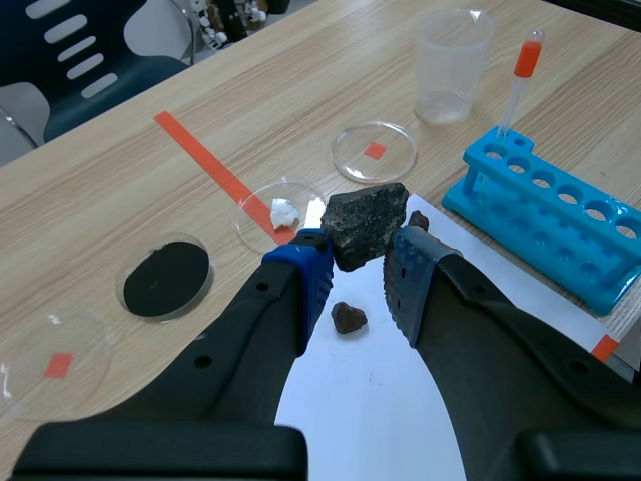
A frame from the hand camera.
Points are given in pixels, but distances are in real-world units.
| dist the point at 514,346 to the point at 53,30 | 123.1 centimetres |
| extra depth of the point at 298,139 over the point at 299,411 | 16.7 centimetres |
| the point at 298,139 ↔ the point at 156,119 distance | 19.5 centimetres |
| camera depth of the point at 53,30 | 94.1 centimetres |
| the point at 533,303 or the point at 514,346 in front | the point at 514,346 |
| range to the point at 156,119 | 50.3 centimetres |
